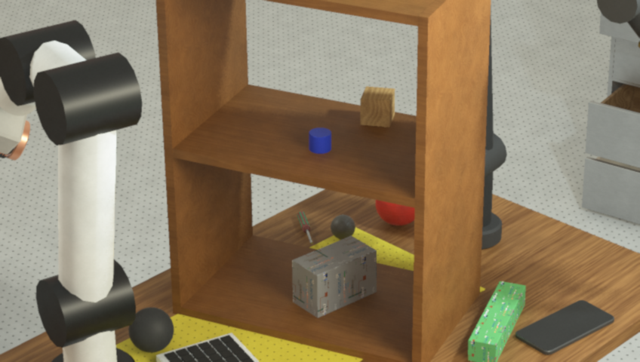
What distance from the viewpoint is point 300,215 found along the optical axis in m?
3.17

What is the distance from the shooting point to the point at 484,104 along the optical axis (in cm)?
279.1

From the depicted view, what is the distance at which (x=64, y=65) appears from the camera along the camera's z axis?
2.42 m

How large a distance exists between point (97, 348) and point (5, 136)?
347mm

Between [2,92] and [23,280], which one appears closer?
[2,92]

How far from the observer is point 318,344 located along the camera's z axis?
2818 mm

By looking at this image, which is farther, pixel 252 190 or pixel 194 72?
pixel 252 190

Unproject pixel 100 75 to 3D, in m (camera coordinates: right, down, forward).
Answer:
(-0.291, -0.140, 2.414)

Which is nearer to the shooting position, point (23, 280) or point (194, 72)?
point (194, 72)

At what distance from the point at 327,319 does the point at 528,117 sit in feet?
8.09

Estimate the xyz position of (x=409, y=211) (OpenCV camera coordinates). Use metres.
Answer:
(0.154, 0.053, 3.127)

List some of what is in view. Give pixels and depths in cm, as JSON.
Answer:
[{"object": "ball", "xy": [151, 329], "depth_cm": 277.2}, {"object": "cylinder", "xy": [320, 140], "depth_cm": 274.2}]

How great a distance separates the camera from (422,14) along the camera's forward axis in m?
2.50

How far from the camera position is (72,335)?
102.77 inches

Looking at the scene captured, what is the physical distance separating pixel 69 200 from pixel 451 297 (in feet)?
2.15

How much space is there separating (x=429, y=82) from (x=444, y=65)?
0.06 metres

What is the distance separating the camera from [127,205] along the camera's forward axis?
478.2cm

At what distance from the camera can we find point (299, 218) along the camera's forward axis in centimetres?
317.0
